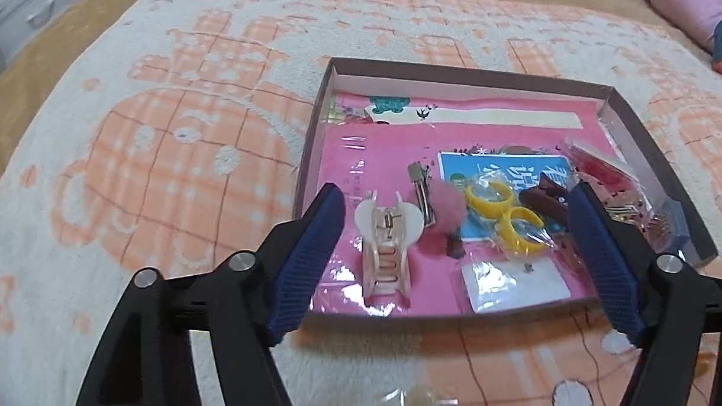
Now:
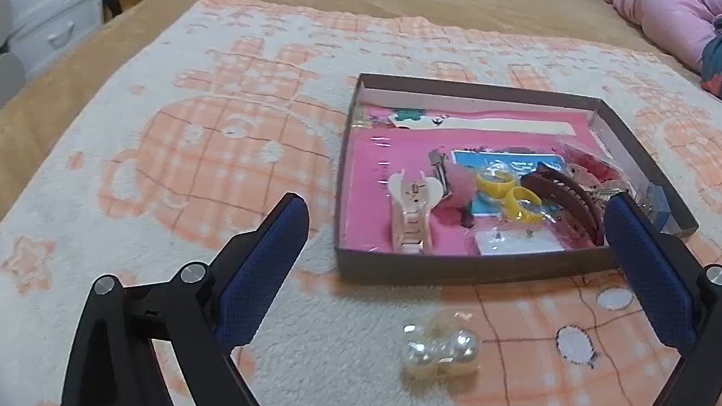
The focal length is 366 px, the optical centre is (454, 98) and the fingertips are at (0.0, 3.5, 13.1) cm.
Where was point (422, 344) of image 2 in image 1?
out of view
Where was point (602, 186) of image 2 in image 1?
[614, 201]
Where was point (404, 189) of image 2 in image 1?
[375, 221]
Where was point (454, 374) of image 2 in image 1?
out of view
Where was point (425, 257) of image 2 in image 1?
[399, 318]
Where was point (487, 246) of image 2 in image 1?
[476, 287]
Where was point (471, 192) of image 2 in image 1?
[460, 216]
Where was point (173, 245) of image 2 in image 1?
[123, 282]
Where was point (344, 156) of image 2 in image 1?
[307, 165]
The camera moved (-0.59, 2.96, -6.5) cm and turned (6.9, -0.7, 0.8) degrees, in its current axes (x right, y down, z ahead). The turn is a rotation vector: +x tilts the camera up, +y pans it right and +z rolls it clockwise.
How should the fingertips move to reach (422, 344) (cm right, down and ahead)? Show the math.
In image 1: out of view, so can't triangulate
Depth ≈ 15.9 cm
Right of the camera ≈ -1.6 cm
Down from the camera ≈ 12.9 cm
Offset = (right, down, depth) - fingertips = (-1.6, 12.9, 15.9) - (0.0, 3.5, 13.1) = (-1.6, 9.4, 2.8) cm
Between the fingers? no
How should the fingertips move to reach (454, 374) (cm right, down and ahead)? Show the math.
In image 1: out of view, so can't triangulate
Depth ≈ 15.5 cm
Right of the camera ≈ 0.0 cm
Down from the camera ≈ 14.9 cm
Offset = (right, down, depth) - fingertips = (0.0, 14.9, 15.5) - (0.0, 3.5, 13.1) = (0.0, 11.4, 2.4) cm
Between the fingers? no
